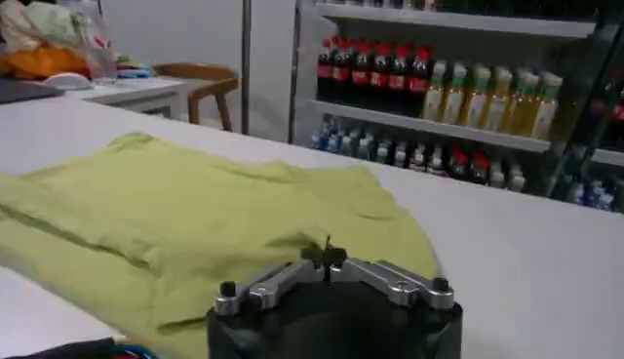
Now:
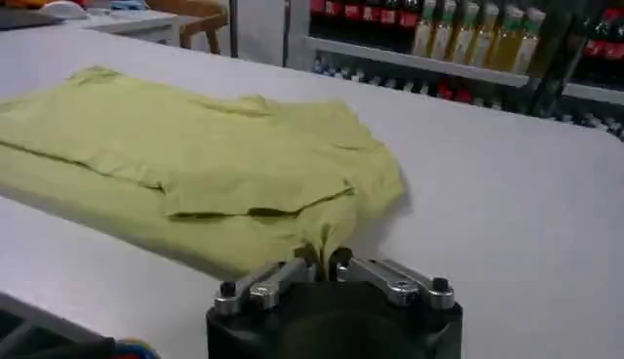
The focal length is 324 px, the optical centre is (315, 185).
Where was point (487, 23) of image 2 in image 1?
[501, 88]
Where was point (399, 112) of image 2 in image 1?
[408, 201]
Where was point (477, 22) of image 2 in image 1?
[490, 87]
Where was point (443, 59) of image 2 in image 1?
[455, 124]
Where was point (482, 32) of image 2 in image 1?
[495, 97]
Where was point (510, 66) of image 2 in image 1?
[529, 131]
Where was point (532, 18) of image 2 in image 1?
[549, 83]
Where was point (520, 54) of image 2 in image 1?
[538, 118]
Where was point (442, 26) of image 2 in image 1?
[452, 91]
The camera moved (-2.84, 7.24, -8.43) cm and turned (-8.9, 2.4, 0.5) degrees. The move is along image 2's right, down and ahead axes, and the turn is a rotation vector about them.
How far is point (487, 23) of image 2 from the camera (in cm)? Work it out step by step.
In image 1: (501, 88)
Lens distortion: small
With the camera's turn undone = (501, 88) rotated by (8.9, -2.4, -0.5) degrees = (493, 31)
Shift in y = 31 - 23 = 8 px, too small to triangulate
Depth by eye ≈ 113.5 cm
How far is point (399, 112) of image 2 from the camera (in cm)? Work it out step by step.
In image 1: (408, 201)
Lens distortion: small
With the camera's turn undone = (408, 201) rotated by (8.9, -2.4, -0.5) degrees = (394, 150)
Shift in y = 150 - 112 = 38 px
Pixels from centre = 150 - 185 = -35 px
Depth = (focal length × move down - pixels from centre × move ahead) / shift = (324 × 7.24 - (-35) × (-8.43)) / 38 = (2345.76 - 295.05) / 38 = 2050.71 / 38 = 54.0 cm
